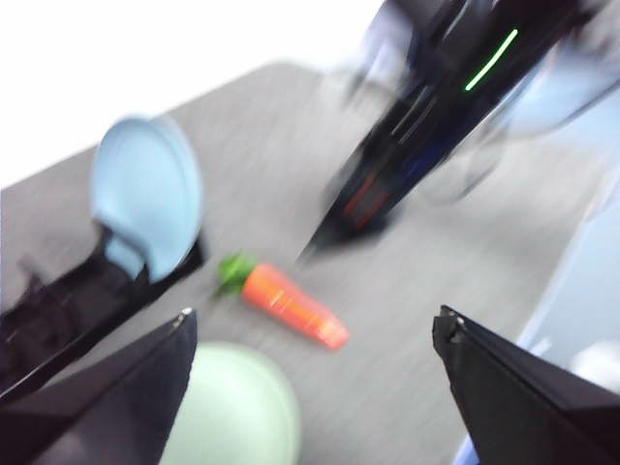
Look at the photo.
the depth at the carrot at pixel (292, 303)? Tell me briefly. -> Close to 52.4cm.
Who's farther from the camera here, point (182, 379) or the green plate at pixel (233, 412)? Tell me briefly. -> The farther one is the green plate at pixel (233, 412).
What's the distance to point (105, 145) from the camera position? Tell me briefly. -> I'd say 57.5cm.
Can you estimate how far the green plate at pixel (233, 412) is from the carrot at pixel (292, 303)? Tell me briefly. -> 13.5cm
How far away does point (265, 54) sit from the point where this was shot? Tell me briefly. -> It's about 110.0cm away.
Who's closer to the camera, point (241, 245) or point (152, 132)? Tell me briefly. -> That would be point (152, 132).
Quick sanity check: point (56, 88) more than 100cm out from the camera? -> No.
